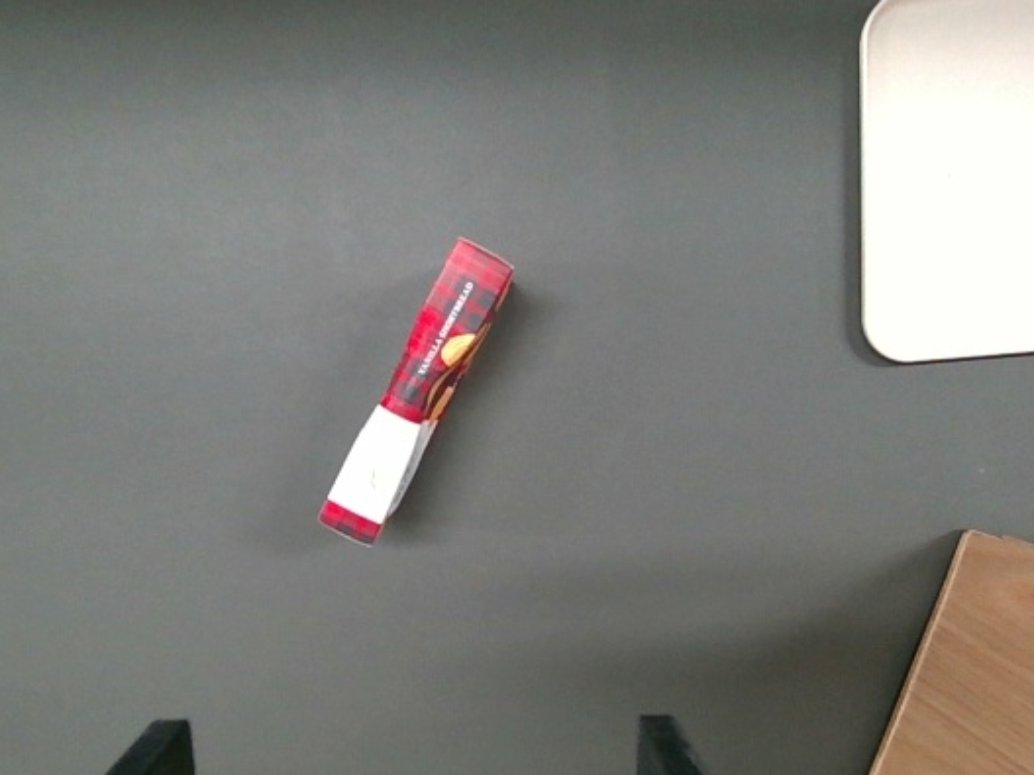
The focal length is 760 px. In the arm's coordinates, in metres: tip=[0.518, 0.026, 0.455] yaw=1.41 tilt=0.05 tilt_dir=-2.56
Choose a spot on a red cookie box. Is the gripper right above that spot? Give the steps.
Red cookie box: at (424, 389)
Where the gripper would land: (468, 474)
Gap right in the image ≈ -0.024 m
Gap up in the image ≈ 0.068 m
Image right, in the arm's axes = (cos(yaw), sin(yaw)) = (cos(1.41), sin(1.41)) = (0.160, 0.987)
Image up, in the arm's axes = (-sin(yaw), cos(yaw)) = (-0.987, 0.160)
Move = gap right * image right + gap up * image up = -0.024 * (0.160, 0.987) + 0.068 * (-0.987, 0.160) = (-0.071, -0.013) m
New position = tip + move = (0.518, 0.026) + (-0.071, -0.013) = (0.447, 0.013) m
Distance to move = sqrt((-0.071)^2 + (-0.013)^2) = 0.072 m
Lined up (within 0.02 m)? 0.072 >= 0.02, so no
